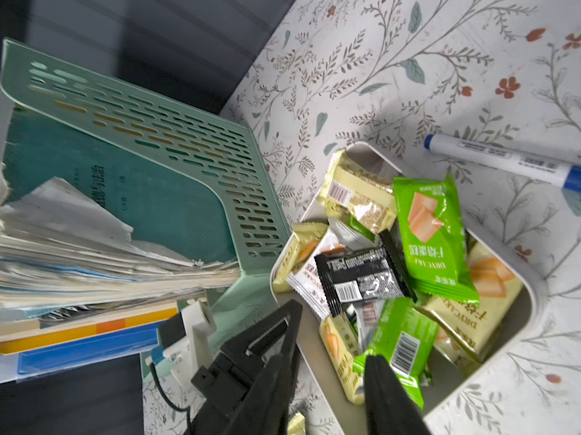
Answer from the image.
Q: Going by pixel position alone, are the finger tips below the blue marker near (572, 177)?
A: yep
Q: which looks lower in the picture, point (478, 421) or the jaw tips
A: point (478, 421)
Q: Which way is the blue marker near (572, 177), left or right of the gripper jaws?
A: right
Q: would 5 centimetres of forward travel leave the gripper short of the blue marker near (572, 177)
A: yep
